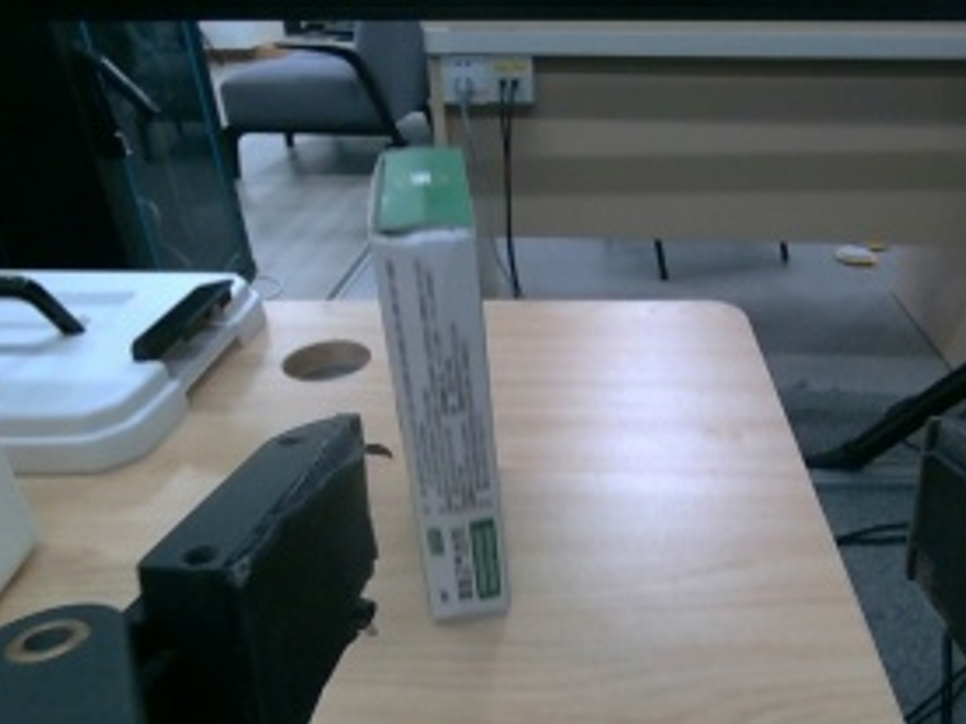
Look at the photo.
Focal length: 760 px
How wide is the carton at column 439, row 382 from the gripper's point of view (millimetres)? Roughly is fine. approx. 28 millimetres
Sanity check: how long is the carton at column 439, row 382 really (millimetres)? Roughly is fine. approx. 158 millimetres
